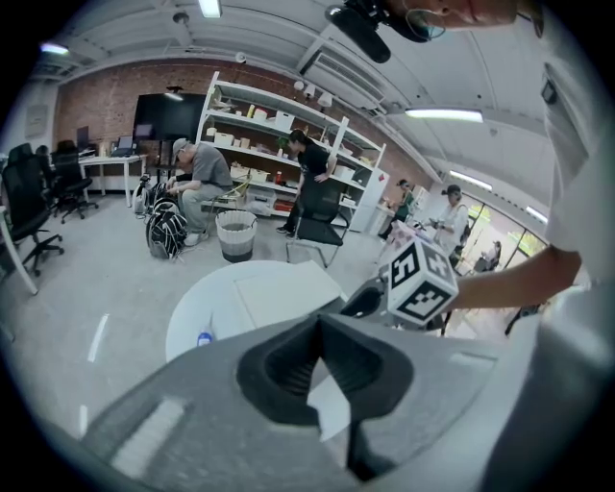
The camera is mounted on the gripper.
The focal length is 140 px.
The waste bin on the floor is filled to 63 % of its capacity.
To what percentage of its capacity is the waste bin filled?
The waste bin is filled to 63 % of its capacity.
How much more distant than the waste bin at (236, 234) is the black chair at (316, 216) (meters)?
0.64 m.
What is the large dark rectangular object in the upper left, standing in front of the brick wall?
It is a large display screen.
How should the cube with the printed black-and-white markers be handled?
Avoid covering or scratching its markers.
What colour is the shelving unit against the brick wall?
The shelving unit is white.
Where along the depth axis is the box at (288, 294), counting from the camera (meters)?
0.32 m.
